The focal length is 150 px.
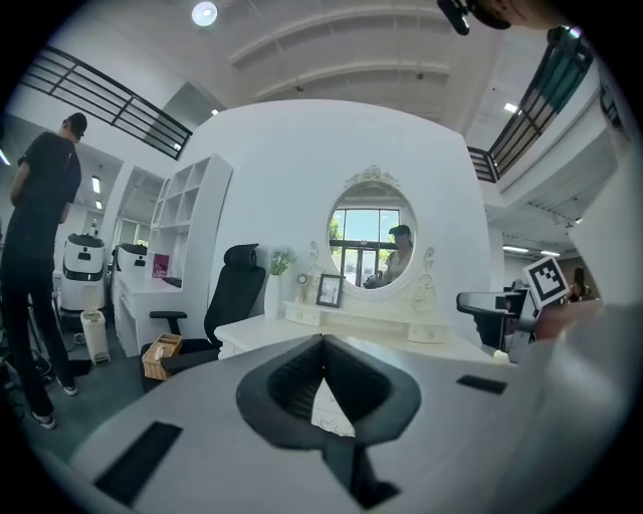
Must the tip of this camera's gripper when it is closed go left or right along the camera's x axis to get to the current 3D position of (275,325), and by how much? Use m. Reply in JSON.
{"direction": "left", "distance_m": 0.198}

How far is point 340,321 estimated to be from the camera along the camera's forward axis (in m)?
0.698

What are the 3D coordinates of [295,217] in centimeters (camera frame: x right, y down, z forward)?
(-14.4, -24.9, 88.5)

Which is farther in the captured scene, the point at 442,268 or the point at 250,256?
the point at 250,256

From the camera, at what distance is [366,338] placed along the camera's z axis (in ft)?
1.836

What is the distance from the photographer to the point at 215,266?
3.619 feet

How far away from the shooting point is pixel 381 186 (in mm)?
757

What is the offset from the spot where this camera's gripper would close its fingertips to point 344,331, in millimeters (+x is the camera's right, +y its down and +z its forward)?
(97, 264, 505)

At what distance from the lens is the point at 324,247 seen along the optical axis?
0.793 meters

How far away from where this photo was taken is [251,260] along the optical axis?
82.5 cm

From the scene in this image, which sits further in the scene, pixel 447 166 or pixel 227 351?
pixel 447 166

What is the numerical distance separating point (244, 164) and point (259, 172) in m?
0.278

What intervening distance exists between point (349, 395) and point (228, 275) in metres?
1.071

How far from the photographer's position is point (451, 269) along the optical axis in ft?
2.011

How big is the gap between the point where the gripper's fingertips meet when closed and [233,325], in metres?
0.600

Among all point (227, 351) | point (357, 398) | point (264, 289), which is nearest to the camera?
point (357, 398)

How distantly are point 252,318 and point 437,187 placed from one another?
1180 millimetres

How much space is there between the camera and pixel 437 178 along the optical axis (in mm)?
670

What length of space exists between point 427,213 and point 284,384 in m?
0.889

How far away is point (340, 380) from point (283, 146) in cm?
139.4

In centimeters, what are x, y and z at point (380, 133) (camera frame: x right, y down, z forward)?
(39.7, -83.0, 79.1)

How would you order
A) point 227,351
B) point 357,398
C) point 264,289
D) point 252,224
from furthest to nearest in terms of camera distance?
1. point 252,224
2. point 264,289
3. point 227,351
4. point 357,398

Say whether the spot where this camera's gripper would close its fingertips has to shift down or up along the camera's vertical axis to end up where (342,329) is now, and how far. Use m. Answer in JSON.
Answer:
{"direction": "down", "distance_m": 0.265}

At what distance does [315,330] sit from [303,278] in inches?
9.89

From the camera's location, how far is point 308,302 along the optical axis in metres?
0.729

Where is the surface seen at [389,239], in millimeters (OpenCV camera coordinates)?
(354, -99, 730)

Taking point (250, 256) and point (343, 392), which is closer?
point (343, 392)
